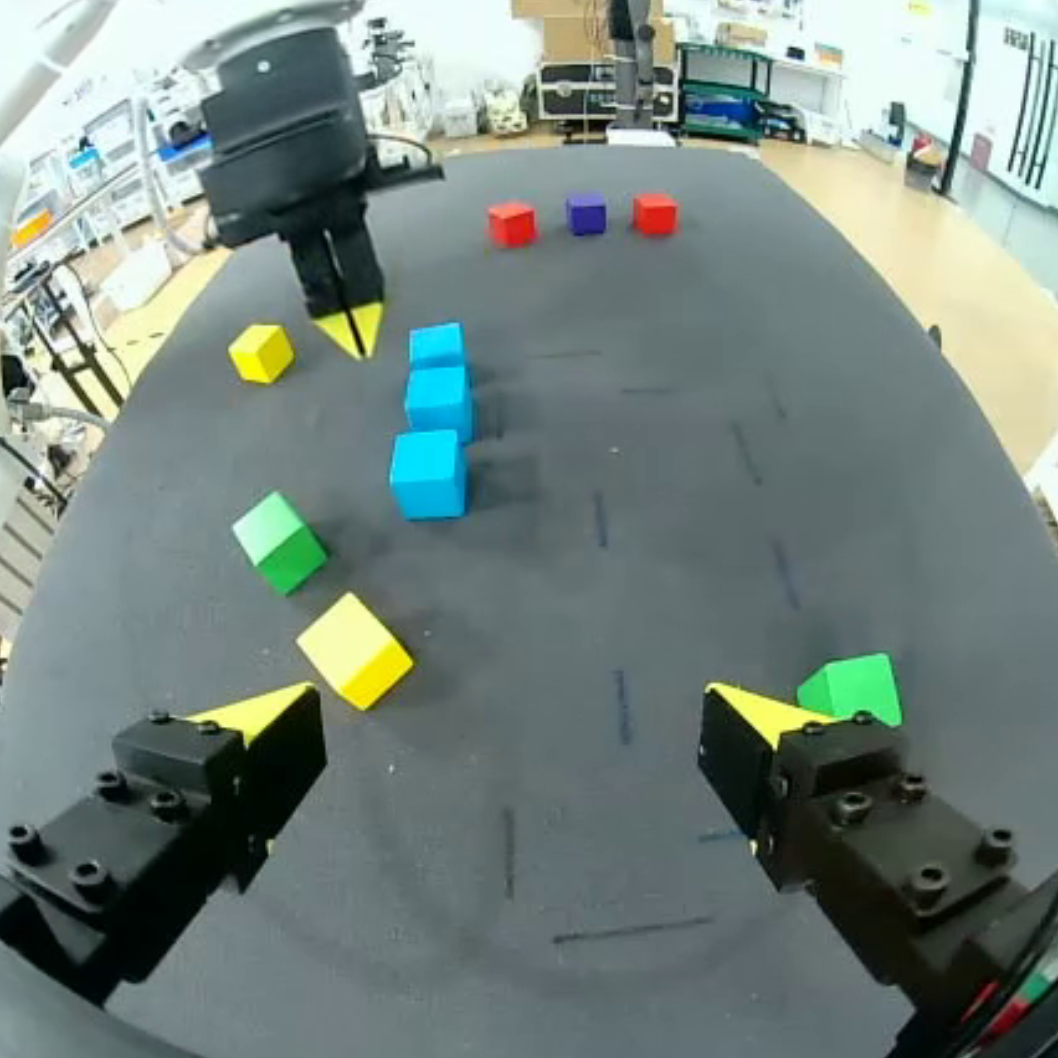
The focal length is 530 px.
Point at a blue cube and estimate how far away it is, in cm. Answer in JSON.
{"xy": [428, 475], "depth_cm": 22.9}
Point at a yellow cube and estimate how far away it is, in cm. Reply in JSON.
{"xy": [351, 649], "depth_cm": 18.3}
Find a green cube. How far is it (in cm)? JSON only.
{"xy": [279, 545], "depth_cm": 21.3}
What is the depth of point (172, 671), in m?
0.209
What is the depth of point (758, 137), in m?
2.922
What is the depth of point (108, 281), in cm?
208.6
